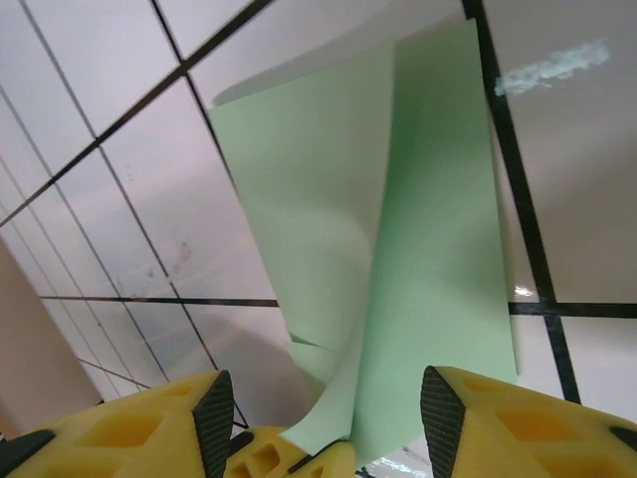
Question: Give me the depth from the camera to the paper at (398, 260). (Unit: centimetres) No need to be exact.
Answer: 12 cm.

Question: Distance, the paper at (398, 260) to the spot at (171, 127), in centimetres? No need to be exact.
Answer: 11 cm.

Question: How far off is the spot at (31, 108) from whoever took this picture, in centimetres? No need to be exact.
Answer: 25 cm.

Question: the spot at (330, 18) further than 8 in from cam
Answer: No.

